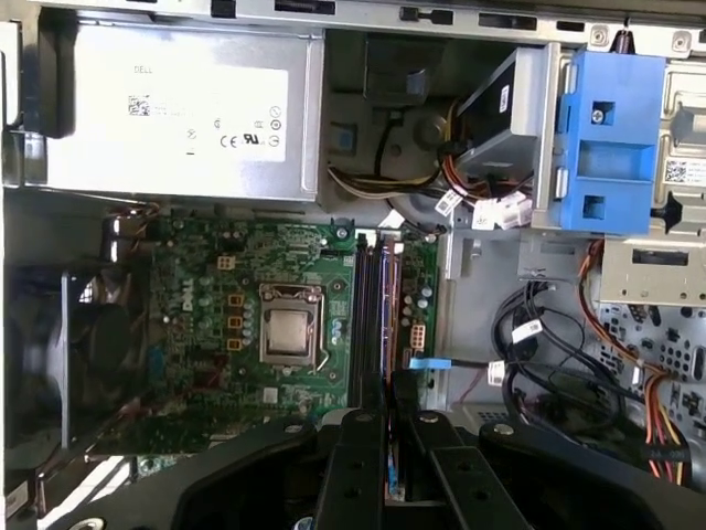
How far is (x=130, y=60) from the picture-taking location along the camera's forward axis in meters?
0.202

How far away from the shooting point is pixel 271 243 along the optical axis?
0.354 meters

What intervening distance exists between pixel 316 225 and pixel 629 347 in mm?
268

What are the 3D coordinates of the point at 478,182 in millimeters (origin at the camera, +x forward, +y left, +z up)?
(342, -98, 68)

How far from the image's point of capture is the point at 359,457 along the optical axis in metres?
0.095

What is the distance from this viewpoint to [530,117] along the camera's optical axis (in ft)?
0.684

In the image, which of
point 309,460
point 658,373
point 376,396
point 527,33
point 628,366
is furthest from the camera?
point 628,366

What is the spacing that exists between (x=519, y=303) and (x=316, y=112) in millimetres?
248

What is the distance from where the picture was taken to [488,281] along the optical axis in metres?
0.379

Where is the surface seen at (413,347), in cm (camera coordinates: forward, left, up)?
(35.3, -4.8, -6.3)

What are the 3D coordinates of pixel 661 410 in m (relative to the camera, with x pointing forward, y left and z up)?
(0.249, -0.178, -0.081)

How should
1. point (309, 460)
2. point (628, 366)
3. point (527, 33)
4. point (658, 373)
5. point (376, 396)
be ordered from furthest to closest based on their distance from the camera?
point (628, 366) > point (658, 373) > point (527, 33) > point (376, 396) > point (309, 460)

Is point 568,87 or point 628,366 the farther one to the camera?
point 628,366

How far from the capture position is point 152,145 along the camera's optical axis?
0.676ft

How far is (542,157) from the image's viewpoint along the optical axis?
0.205 meters

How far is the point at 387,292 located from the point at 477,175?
0.379ft

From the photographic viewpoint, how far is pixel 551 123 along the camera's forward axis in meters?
0.203

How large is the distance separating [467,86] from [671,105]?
12.3cm

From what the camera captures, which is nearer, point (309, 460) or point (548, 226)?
point (309, 460)

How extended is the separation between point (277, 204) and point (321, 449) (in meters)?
0.169

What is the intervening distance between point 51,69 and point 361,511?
228 mm

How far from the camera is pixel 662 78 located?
19.8cm

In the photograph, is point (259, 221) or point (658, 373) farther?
point (259, 221)
